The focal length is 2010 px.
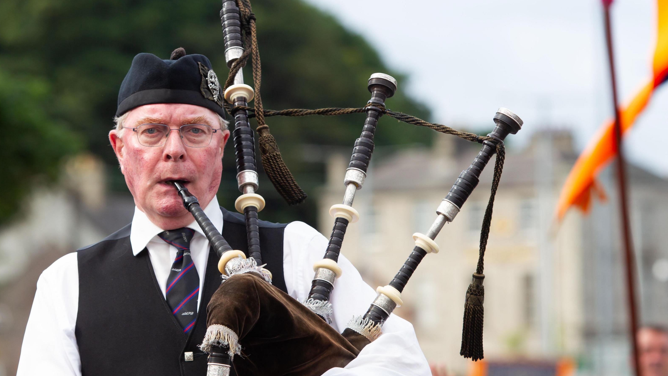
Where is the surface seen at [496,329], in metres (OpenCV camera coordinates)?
(6.18, 5.36, 76.67)

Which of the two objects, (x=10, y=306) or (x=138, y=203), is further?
(x=10, y=306)

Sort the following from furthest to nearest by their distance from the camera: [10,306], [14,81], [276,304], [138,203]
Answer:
[10,306] → [14,81] → [138,203] → [276,304]

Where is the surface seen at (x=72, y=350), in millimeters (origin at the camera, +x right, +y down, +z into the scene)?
(-684, 424, 5272)

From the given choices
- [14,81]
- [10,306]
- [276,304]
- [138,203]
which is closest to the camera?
[276,304]

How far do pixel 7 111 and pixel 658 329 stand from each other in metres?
21.7

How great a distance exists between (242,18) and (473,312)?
1137mm

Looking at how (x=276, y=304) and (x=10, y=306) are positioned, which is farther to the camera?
(x=10, y=306)

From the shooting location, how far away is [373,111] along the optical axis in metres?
5.53

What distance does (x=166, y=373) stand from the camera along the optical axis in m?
5.19

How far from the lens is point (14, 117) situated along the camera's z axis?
33392 mm

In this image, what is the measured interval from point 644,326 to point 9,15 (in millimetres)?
58829

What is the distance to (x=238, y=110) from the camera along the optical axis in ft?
18.5

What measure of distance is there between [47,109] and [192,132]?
54.6m

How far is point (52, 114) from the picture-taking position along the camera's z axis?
62006mm

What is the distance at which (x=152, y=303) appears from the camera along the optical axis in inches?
210

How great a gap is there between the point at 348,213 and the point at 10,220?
1408 inches

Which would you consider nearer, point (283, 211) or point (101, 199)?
point (283, 211)

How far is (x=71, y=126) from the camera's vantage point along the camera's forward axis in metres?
63.7

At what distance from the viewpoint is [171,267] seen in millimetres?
5544

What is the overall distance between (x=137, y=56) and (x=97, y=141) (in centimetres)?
6408

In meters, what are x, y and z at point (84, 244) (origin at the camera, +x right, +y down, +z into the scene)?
(-9.57, 2.16, 77.32)

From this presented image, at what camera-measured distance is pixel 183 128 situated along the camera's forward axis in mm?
5467
